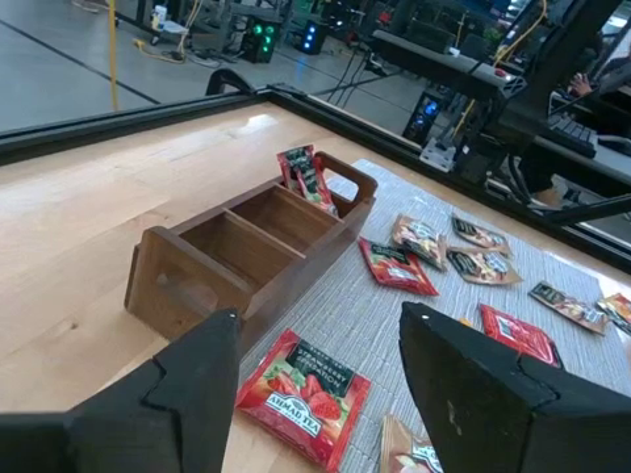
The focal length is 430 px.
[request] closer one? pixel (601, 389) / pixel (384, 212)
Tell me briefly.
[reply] Going with pixel (601, 389).
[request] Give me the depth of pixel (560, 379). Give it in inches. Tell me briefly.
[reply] Somewhere near 2.7 inches.
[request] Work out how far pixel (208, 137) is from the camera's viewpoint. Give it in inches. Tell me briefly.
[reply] Estimated at 20.9 inches.
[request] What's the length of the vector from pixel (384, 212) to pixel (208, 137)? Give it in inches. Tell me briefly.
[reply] Best guess: 9.4 inches.
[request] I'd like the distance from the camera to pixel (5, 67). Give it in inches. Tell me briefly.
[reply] Maybe 94.4 inches.
